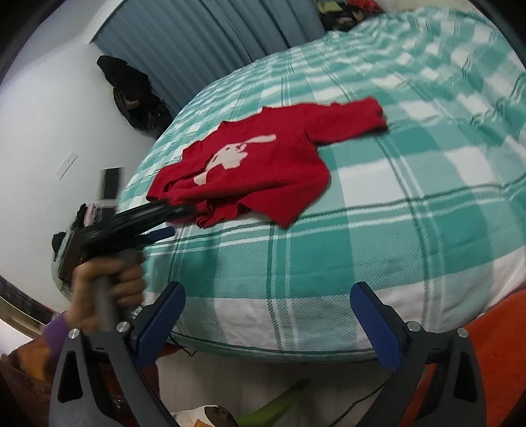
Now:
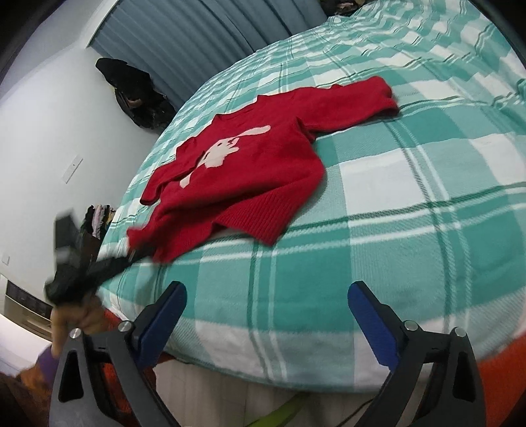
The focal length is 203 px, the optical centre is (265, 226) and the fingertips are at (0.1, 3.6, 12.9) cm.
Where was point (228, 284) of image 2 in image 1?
[248, 262]
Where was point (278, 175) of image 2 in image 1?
[291, 176]
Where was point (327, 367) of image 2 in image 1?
[333, 330]
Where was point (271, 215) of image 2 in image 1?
[284, 207]
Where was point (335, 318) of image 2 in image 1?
[339, 285]
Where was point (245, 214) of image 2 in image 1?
[260, 207]
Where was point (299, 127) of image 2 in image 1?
[307, 138]
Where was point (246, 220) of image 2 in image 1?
[261, 211]
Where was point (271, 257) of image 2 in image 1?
[286, 239]
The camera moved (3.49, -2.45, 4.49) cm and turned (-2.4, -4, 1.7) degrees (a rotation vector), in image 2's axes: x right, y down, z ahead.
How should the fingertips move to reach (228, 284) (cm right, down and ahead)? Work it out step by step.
Match in image 1: (248, 262)
Lens distortion: small
Without the rotation = (248, 262) rotated by (2.4, 4, -1.7) degrees = (263, 253)
Parallax in x = 263 − 228 = 35 px
Pixels from centre = 263 − 265 = -2 px
Depth = (focal length × move right − pixels from centre × move ahead) ÷ parallax = (203 × 3.49 − (-2) × 4.49) ÷ 35 = (708.47 − (-8.98)) ÷ 35 = 717.45 ÷ 35 = 20.5 cm
Right of the camera ≈ -3.9 cm
Down from the camera ≈ 6.1 cm
Offset = (right, down, depth) − fingertips = (-3.9, 6.1, 20.5) − (0.1, 3.6, 12.9) = (-4.0, 2.5, 7.6) cm
Would the fingertips close on that exact spot? no
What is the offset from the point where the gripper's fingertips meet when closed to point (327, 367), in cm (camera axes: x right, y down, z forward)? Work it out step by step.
Match in image 1: (333, 330)
Lens distortion: too large to triangulate
Depth by eye ≈ 14.1 cm
Right of the camera ≈ 5.4 cm
Down from the camera ≈ 12.5 cm
Offset = (right, down, depth) − fingertips = (5.4, 12.5, 14.1) − (0.1, 3.6, 12.9) = (5.3, 8.9, 1.2) cm
Would the fingertips close on that exact spot? no
